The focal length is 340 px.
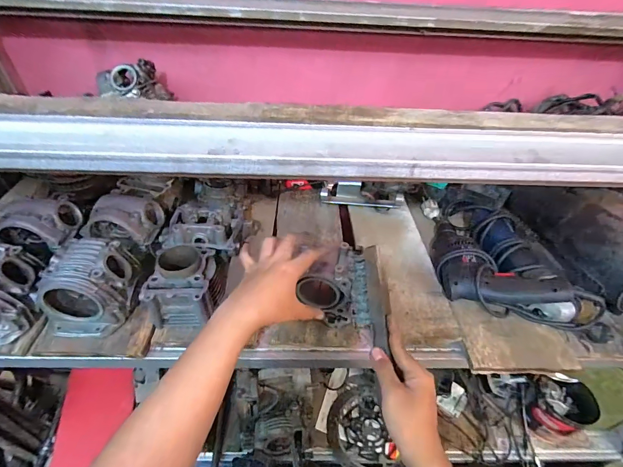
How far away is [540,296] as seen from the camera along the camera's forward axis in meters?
0.544

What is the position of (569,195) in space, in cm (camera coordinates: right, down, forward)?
(49.5, -7.3, 65.4)

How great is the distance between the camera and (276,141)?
27.5cm

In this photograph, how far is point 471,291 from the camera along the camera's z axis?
0.574 m

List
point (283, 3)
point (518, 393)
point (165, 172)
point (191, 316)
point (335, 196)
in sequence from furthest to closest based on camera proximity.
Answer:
point (518, 393) → point (335, 196) → point (283, 3) → point (191, 316) → point (165, 172)

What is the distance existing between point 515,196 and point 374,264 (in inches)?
19.07

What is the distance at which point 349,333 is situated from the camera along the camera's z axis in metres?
0.581

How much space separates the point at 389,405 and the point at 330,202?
0.528m

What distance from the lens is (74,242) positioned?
542 millimetres

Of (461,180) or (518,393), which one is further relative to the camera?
(518,393)

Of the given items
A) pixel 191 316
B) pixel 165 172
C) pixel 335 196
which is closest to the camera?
pixel 165 172

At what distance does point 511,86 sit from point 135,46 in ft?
3.025

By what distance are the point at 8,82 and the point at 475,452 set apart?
1515 mm

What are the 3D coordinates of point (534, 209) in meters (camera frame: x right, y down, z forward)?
(0.475, -0.051, 0.725)

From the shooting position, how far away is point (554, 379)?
0.957m

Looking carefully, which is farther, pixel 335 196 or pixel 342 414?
pixel 342 414

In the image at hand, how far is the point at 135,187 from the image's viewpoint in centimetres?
74.3

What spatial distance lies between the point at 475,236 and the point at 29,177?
0.994 metres

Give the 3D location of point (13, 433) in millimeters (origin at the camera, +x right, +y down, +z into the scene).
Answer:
(-696, 466, 793)

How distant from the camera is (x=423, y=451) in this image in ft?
1.197

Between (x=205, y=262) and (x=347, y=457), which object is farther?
(x=347, y=457)

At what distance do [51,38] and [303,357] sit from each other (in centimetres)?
86.0

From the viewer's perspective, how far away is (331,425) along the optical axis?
3.228 feet
